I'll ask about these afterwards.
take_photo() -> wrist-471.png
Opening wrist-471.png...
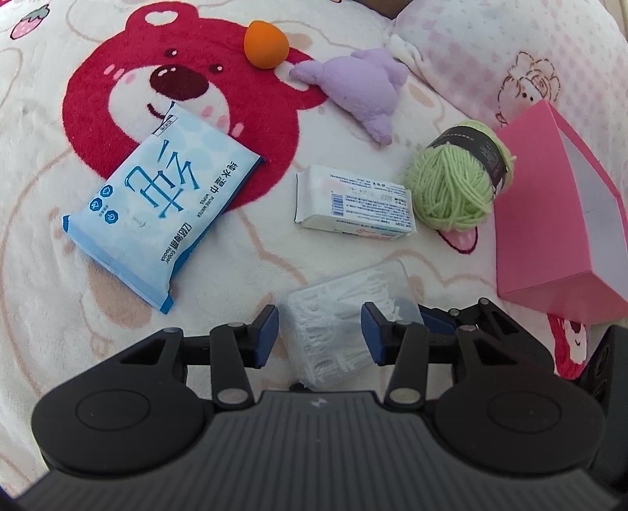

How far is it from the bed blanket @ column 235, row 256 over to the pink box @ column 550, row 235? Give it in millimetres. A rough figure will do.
253
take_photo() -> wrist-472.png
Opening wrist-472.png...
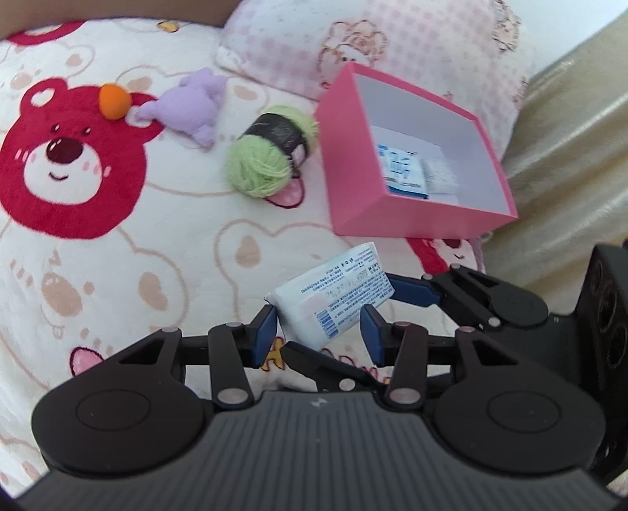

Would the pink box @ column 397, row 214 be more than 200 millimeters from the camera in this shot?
Yes
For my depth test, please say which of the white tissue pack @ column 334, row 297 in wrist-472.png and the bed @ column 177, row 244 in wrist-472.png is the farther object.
bed
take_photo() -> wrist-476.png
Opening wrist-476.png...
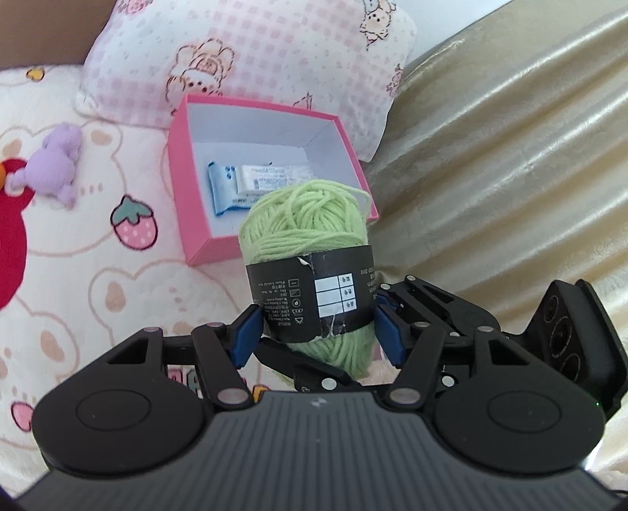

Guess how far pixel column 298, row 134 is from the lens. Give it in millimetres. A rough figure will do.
511
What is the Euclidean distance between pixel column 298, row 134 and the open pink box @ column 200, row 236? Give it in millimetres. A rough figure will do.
303
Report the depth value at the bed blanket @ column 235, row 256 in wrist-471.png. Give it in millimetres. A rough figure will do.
170
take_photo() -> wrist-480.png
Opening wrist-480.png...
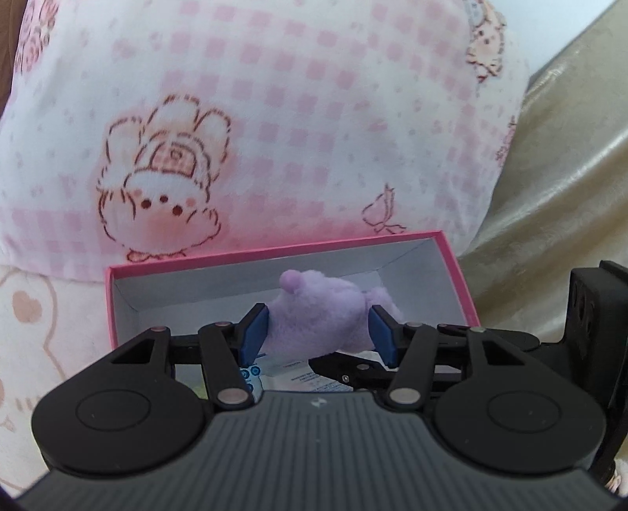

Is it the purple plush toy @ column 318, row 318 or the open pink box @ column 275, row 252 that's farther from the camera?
open pink box
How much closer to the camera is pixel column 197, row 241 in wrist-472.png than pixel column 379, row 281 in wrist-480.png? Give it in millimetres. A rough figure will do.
69
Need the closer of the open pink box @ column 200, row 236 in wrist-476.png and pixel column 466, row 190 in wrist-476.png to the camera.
open pink box @ column 200, row 236 in wrist-476.png
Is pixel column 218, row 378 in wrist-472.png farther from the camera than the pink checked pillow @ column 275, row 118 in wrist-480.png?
No
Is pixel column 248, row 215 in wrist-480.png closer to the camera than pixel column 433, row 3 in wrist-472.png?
Yes
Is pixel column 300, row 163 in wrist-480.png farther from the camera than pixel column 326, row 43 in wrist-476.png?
No
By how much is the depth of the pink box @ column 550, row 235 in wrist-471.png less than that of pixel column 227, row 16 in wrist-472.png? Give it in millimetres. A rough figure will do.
162
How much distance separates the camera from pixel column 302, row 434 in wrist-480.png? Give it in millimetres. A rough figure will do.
49
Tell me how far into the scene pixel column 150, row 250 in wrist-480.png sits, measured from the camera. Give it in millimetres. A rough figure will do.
204
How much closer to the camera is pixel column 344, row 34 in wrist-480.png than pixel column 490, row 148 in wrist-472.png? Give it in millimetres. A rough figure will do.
238
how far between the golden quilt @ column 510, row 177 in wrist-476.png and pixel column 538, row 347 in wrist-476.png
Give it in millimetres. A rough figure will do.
597
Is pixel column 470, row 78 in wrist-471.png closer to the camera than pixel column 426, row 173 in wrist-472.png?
Yes
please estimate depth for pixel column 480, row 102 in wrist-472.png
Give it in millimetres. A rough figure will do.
471
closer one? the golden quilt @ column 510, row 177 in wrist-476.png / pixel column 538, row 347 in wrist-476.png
pixel column 538, row 347 in wrist-476.png
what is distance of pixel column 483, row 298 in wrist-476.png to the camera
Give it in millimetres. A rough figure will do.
607
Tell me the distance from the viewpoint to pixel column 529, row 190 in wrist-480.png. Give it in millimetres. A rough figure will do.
474
